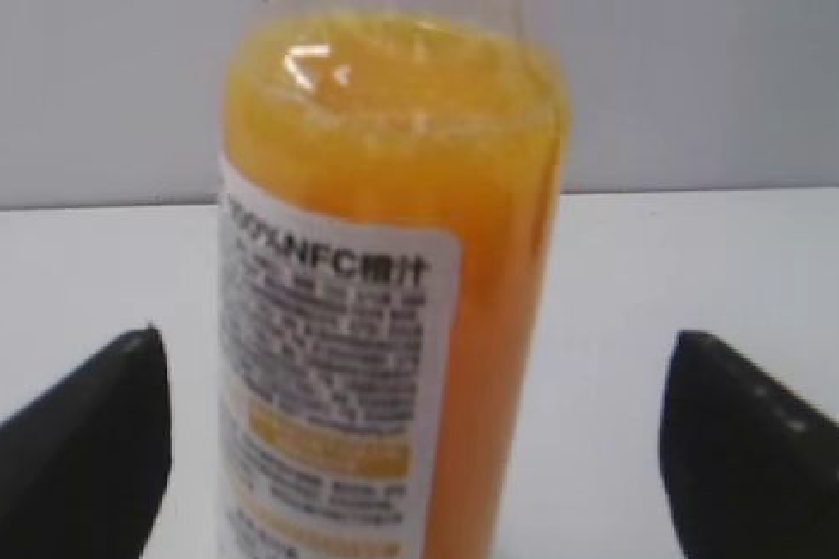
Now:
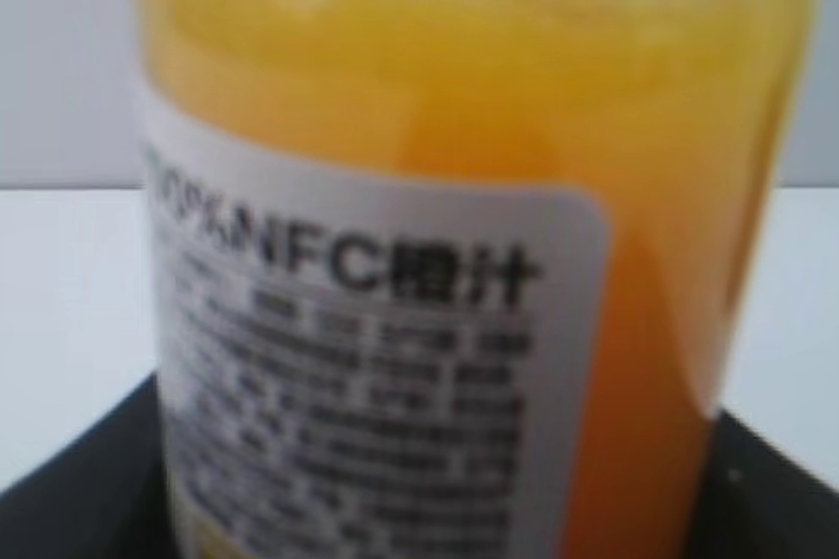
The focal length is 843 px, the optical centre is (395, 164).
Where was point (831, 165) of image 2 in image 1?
[726, 172]
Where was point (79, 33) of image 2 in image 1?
[63, 78]
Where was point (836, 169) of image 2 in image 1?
[730, 174]
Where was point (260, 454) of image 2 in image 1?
on the gripper
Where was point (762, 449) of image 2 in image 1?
on the gripper
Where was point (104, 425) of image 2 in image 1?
on the gripper
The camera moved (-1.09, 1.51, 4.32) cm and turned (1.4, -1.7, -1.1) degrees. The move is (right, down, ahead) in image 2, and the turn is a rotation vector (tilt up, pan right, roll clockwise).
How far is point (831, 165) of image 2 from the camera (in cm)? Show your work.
In image 1: (726, 172)
Lens distortion: small
Without the rotation = (726, 172) rotated by (-1.4, 1.7, 1.1) degrees = (755, 200)
Shift in x = 755 - 831 = -76 px
Pixels from centre = 755 - 395 = 360 px
Depth = (focal length · move right - pixels from centre · move ahead) / shift = (843 · (-1.09) - 360 · 4.32) / (-76) = (-918.87 - 1555.2) / (-76) = -2474.07 / (-76) = 32.6 cm
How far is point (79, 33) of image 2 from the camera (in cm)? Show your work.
In image 1: (63, 78)
Lens distortion: small
Without the rotation = (63, 78) rotated by (-1.4, 1.7, 1.1) degrees = (94, 94)
Shift in y = 94 - 33 = 61 px
Pixels from centre = 94 - 164 = -70 px
Depth = (focal length · move down - pixels from centre · move ahead) / shift = (843 · 1.51 - (-70) · 4.32) / 61 = (1272.93 - (-302.4)) / 61 = 1575.33 / 61 = 25.8 cm
